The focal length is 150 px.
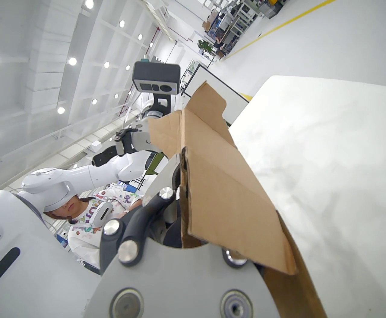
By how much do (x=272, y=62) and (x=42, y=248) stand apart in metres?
2.37

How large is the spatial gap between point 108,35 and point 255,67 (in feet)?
13.91

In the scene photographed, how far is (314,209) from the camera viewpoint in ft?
0.64

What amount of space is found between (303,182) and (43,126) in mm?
5601

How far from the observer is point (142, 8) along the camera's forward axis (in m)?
4.21

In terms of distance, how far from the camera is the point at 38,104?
3.43 m

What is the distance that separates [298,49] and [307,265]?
1946mm

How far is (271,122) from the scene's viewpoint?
0.37 m

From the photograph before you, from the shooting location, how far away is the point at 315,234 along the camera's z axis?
17.8 cm

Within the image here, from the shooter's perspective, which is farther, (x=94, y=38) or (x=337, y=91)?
(x=94, y=38)

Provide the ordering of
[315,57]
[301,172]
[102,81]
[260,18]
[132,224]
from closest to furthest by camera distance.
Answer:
[132,224]
[301,172]
[315,57]
[260,18]
[102,81]

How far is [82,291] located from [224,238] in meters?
0.54

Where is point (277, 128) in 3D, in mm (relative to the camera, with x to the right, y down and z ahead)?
(210, -48, 339)

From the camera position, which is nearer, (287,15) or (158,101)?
(158,101)

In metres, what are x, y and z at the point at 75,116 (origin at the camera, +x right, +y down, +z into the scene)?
(-3.785, -1.034, 4.571)

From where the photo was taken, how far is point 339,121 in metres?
0.22

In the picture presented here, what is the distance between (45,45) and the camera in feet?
9.29

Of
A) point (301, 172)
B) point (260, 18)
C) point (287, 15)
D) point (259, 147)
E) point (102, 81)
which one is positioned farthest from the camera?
point (102, 81)

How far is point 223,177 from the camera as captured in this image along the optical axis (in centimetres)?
8.5

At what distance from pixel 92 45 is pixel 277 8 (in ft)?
14.42

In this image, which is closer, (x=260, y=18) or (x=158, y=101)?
(x=158, y=101)

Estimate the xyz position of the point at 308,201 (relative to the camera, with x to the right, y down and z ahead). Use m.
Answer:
(0.179, 0.083, 0.206)

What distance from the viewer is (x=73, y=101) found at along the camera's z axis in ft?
13.64
